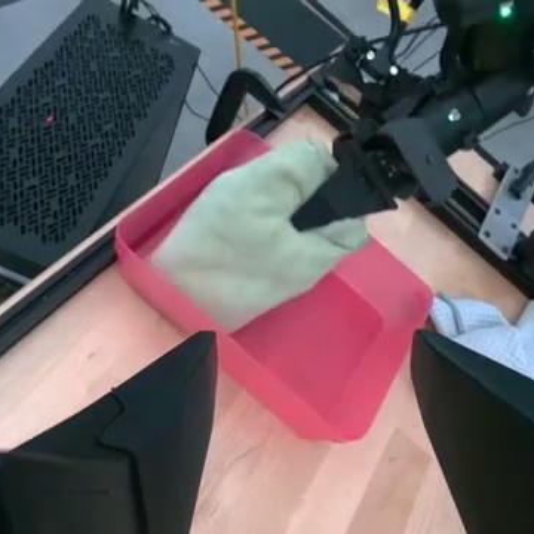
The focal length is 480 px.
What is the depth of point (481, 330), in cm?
51.0
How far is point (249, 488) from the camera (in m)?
0.39
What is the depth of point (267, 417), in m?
0.42
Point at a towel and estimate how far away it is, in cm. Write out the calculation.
Location: (235, 254)
Edges: (222, 175), (290, 297)
Size in pixels = sqrt((290 - 222)^2 + (297 - 175)^2) = 140 px
True size: about 11.4 cm
Distance = focal length * true size / size in pixels = 480 * 11.4 / 140 = 39.1 cm
